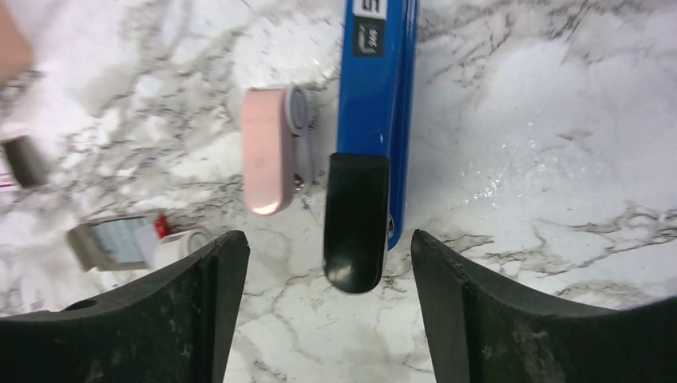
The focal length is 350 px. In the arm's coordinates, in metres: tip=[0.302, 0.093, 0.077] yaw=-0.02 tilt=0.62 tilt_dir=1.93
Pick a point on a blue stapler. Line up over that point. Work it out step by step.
Blue stapler: pixel (367, 161)
Spot straight below the gripper: (329, 235)
Offset right in the picture ≈ 0.015 m
Offset up in the picture ≈ 0.032 m
Picture right, in the arm's axes = (cos(yaw), sin(yaw)) = (cos(-0.02), sin(-0.02)) = (1.000, -0.020)
Picture up, in the arm's axes = (-sin(yaw), cos(yaw)) = (0.020, 1.000)
Move = offset right × picture right + offset up × picture up = 0.015 × (1.000, -0.020) + 0.032 × (0.020, 1.000) = (0.016, 0.032) m
Target = tip + move = (0.302, 0.093) + (0.016, 0.032) = (0.318, 0.125) m
Distance to move = √(0.016² + 0.032²) = 0.036 m
Lined up before moving (within 0.02 m)? 0.036 ≥ 0.02, so no
